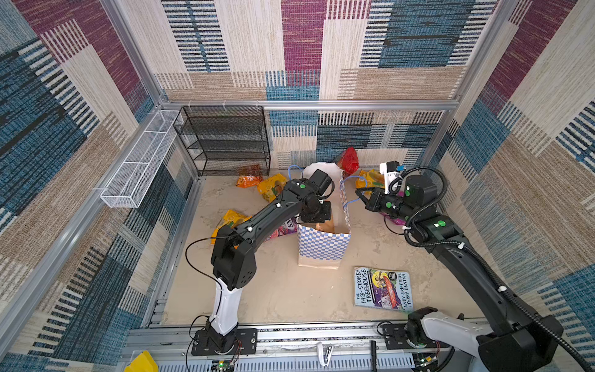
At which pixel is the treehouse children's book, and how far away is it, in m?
(379, 288), 0.829 m
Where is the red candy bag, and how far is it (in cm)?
(350, 160), 110.3 cm
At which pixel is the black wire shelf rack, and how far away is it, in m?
(237, 135), 1.110 m
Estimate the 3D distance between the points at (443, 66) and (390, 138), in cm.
35.3
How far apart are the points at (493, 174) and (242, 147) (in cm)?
102.8
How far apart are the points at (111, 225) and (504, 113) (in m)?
1.284
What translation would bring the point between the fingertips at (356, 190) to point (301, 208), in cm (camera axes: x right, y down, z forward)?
-17.2, 4.9, -10.5
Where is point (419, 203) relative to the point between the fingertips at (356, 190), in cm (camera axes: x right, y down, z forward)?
10.3, 3.3, -18.3
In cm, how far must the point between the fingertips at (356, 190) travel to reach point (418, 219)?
22.0
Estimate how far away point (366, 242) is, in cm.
97.7
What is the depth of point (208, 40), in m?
0.790
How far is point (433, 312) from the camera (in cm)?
66.5
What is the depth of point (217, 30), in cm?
76.8
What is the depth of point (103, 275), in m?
0.673
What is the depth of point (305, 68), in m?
0.878
